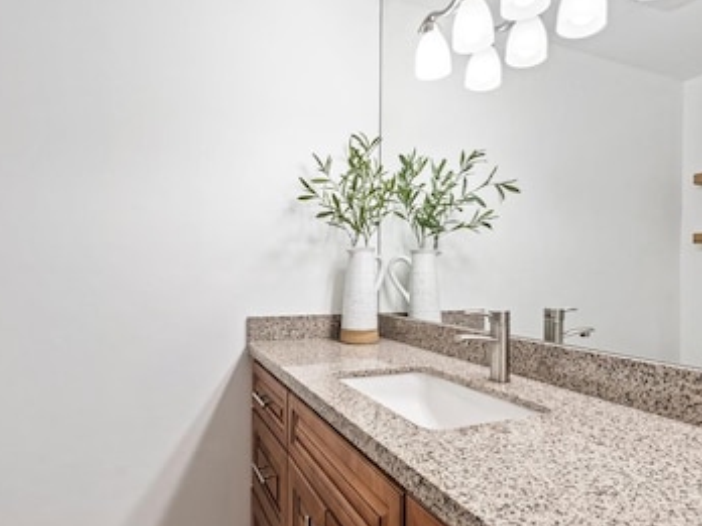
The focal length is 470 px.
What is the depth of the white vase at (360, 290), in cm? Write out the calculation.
Edge pixels: (361, 247), (359, 344)
Actual span ~ 37.0 cm
Span in pixels = sqrt((361 - 359)**2 + (344 - 247)**2) = 97 px
Distance = focal length * actual span / span in pixels = 470 * 37.0 / 97 = 179.3 cm
